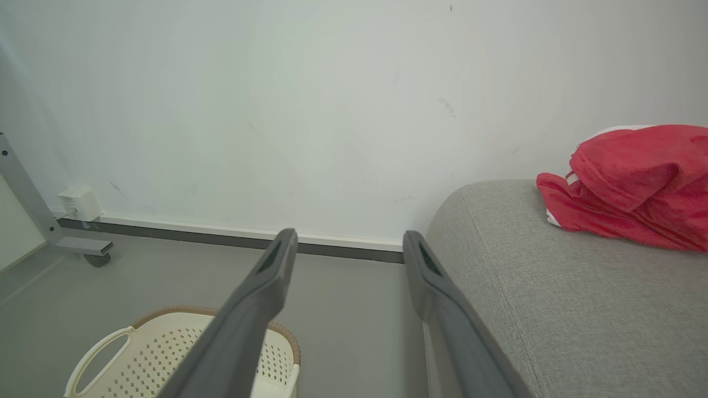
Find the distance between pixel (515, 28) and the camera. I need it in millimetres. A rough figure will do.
452 millimeters

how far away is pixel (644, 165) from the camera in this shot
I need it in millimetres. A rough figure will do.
231 millimeters

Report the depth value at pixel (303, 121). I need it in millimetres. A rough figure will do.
595 millimeters

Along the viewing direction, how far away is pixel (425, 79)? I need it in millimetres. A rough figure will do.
519 millimeters

